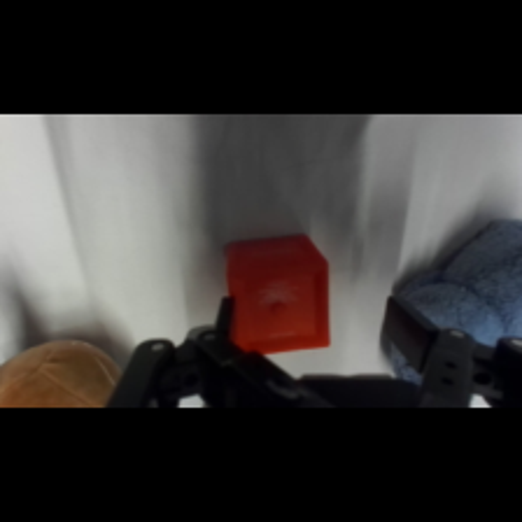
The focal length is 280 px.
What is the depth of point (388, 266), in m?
0.213
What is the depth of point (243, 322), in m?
0.169
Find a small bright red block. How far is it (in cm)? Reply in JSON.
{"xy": [278, 290], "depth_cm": 16.3}
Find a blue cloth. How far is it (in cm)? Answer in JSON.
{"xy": [476, 292], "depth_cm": 17.3}
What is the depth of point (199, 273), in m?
0.206
